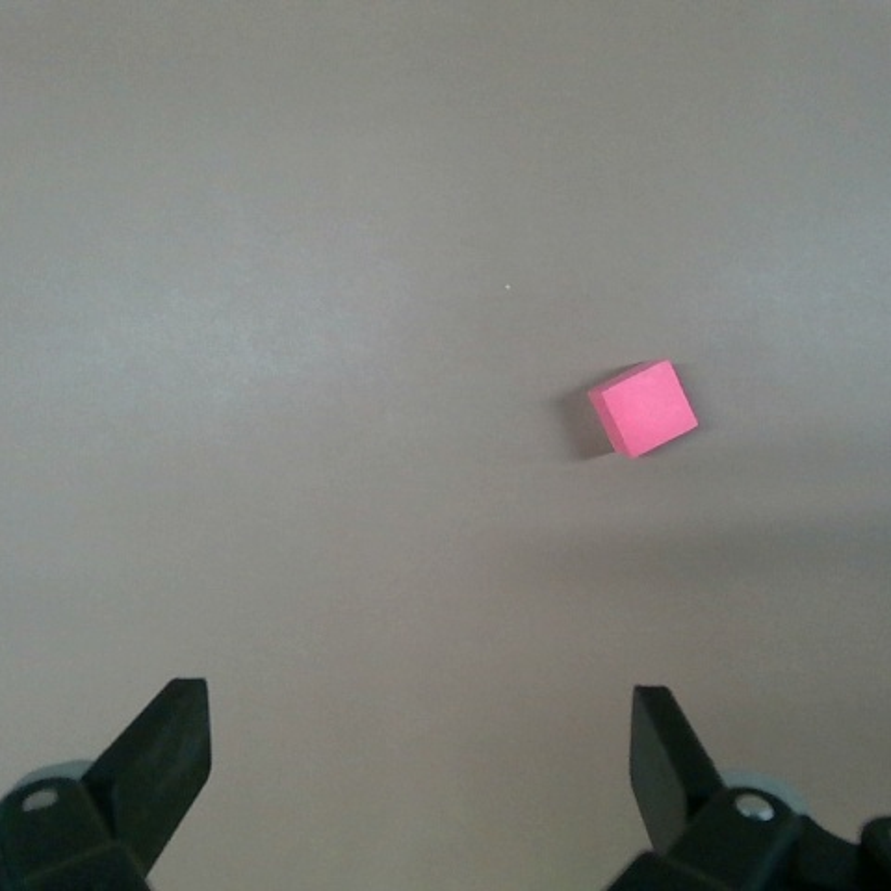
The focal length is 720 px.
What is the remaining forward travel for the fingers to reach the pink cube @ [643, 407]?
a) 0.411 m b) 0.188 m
a
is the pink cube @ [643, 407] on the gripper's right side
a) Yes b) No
a
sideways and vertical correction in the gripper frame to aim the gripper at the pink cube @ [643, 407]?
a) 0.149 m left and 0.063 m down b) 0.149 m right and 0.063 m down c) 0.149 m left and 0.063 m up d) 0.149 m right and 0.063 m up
d
